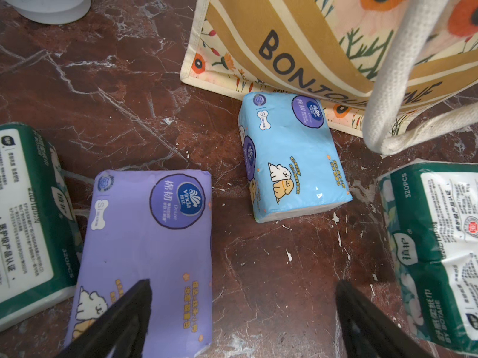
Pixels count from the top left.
In a top-to-bottom list of what's in the photo, would the light blue pack at pixel (295, 173) be placed after the lilac pack at pixel (148, 236)?
No.
Dragging a cursor across the photo from the right edge to the left edge, which would it pass first, the green pack at pixel (18, 224) or the lilac pack at pixel (148, 236)?
The lilac pack.
Pushing the green pack at pixel (18, 224) away from the light blue pack at pixel (295, 173): right or left, camera view?
Left.
Counting items across the picture from one side, which side, left or right, should you count from for the lilac pack at pixel (148, 236) to be counted after the light blue pack at pixel (295, 173)?
Right.
